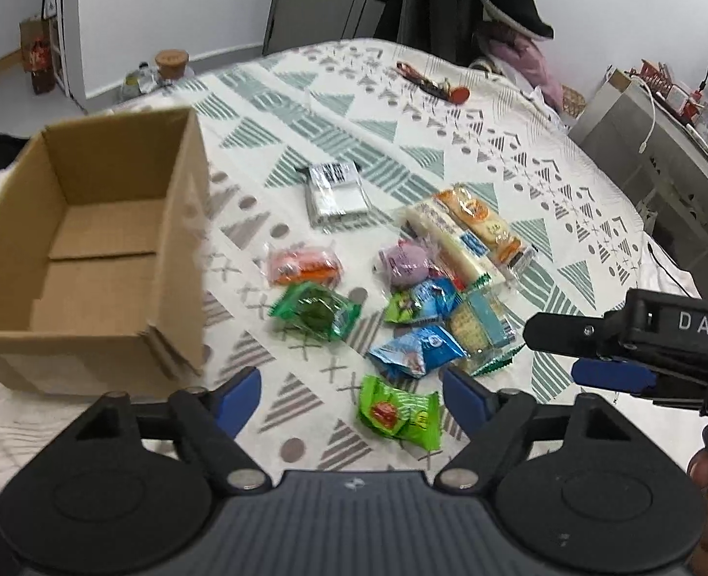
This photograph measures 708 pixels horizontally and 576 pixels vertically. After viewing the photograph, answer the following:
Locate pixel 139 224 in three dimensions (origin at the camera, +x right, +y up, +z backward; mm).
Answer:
(-187, 55, -274)

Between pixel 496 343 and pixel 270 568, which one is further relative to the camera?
pixel 496 343

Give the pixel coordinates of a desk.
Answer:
[674, 145]

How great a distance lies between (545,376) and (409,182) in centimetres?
25.1

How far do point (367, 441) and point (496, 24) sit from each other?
97.0 cm

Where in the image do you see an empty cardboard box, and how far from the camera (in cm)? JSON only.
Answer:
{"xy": [89, 252], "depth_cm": 24.6}

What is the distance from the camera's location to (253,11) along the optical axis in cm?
122.2

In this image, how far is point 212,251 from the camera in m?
0.28

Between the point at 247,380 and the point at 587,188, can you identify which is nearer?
the point at 247,380

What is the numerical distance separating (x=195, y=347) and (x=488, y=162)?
0.45 m

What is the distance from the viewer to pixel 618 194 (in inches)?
22.13

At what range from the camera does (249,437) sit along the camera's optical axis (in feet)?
0.67

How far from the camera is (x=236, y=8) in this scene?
1.14 metres

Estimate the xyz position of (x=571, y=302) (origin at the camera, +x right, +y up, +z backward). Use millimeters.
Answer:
(242, -16, -352)

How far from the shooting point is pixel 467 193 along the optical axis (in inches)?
14.27

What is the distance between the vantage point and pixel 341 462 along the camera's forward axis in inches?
8.23

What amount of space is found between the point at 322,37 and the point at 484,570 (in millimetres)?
1638

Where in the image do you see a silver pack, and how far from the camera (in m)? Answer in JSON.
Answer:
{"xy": [335, 192], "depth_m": 0.335}

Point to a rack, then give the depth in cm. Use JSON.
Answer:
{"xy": [455, 4], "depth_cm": 58.3}

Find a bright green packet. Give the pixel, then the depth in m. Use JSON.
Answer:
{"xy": [400, 411], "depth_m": 0.211}

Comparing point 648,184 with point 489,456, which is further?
point 648,184

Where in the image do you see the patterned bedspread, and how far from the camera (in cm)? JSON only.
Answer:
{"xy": [455, 125], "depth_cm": 51.6}

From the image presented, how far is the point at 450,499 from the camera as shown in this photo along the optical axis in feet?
0.18
